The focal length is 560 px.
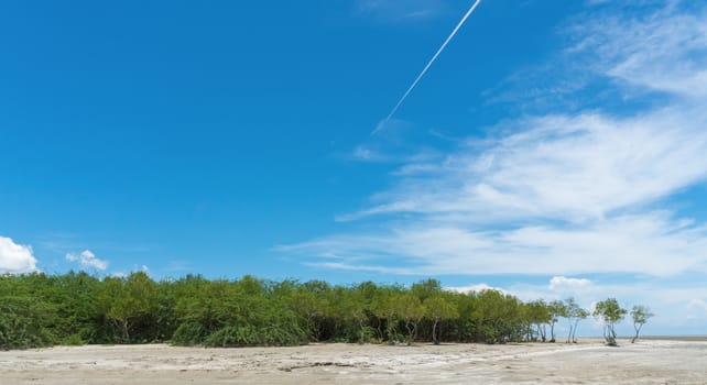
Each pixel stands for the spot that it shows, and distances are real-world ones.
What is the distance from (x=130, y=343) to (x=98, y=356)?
47.6 ft

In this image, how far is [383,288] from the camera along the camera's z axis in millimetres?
50875

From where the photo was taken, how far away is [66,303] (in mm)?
39375

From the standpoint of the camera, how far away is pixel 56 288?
1570 inches

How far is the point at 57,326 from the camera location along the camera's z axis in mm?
37438

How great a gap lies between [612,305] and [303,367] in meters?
50.5

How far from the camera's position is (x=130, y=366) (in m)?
20.0

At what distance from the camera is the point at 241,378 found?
16516 mm

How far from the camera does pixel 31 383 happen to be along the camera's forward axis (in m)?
14.6

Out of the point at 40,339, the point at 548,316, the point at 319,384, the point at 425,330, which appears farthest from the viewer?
the point at 548,316

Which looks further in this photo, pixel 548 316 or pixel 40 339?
pixel 548 316

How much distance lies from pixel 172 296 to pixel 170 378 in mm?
27025

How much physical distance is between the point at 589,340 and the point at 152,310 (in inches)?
2404

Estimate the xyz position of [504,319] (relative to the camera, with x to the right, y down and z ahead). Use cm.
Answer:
(1434, 1205, 5294)

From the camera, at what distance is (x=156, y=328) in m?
41.2

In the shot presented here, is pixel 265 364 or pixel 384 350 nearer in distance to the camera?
pixel 265 364

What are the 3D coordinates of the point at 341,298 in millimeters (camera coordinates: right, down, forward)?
(-958, 8800, 46281)

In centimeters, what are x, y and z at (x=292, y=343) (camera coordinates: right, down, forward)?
(-416, 1030, 3800)

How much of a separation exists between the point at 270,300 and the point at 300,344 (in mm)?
4084

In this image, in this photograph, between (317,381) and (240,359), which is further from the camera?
(240,359)

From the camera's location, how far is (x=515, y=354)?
32594mm

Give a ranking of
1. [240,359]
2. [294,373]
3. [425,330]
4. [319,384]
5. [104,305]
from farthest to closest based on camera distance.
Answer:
[425,330], [104,305], [240,359], [294,373], [319,384]

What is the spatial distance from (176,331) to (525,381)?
2637 centimetres
